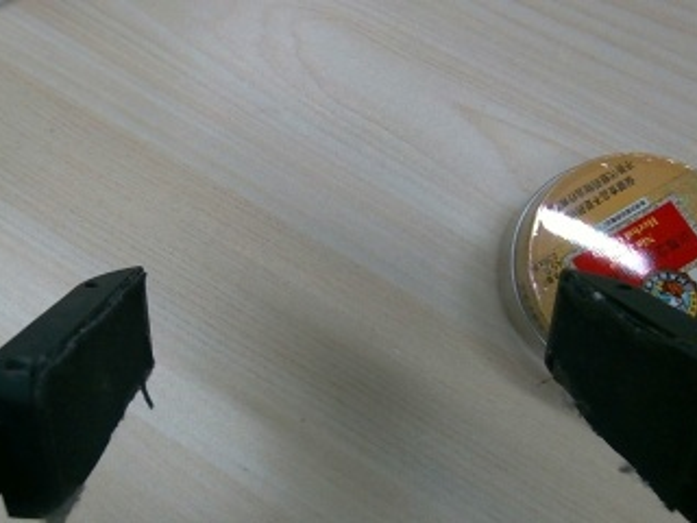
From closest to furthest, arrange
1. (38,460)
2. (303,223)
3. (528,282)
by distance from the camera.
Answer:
(38,460)
(528,282)
(303,223)

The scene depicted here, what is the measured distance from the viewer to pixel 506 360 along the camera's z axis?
161mm

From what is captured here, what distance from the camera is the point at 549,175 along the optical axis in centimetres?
17.4

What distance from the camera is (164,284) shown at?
158mm

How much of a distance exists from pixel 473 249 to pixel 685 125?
3.56 inches

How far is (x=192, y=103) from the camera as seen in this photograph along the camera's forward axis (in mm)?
171

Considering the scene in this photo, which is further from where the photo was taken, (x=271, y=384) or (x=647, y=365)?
(x=271, y=384)

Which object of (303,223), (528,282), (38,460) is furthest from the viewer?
(303,223)

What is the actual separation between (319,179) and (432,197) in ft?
0.132

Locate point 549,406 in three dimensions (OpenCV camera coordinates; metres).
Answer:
(0.065, 0.047, 0.159)

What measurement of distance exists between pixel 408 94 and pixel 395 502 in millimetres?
139

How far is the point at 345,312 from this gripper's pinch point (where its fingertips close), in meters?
0.049

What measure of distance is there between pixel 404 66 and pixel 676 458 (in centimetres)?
14.9

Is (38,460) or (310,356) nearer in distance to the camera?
(38,460)

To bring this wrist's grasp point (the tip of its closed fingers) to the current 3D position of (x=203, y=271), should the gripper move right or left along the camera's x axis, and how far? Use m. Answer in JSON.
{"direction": "left", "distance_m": 0.049}

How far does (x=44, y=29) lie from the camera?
0.173 m

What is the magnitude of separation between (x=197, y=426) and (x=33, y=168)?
110 mm

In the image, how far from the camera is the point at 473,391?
0.519 feet

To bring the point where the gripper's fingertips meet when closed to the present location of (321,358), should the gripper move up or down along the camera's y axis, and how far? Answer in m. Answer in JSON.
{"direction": "down", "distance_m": 0.026}

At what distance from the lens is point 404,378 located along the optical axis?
15.8 cm

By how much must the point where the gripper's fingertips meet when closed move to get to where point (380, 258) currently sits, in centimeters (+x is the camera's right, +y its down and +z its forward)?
(1.2, -0.8, 5.2)

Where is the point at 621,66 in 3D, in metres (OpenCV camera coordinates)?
(0.100, -0.072, 0.183)

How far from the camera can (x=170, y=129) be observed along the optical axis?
0.553ft

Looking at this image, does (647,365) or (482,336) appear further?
(482,336)

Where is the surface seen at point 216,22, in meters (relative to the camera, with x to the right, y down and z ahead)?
(-0.051, -0.092, 0.177)

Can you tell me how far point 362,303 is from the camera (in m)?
0.161

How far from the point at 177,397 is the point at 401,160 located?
11.2 cm
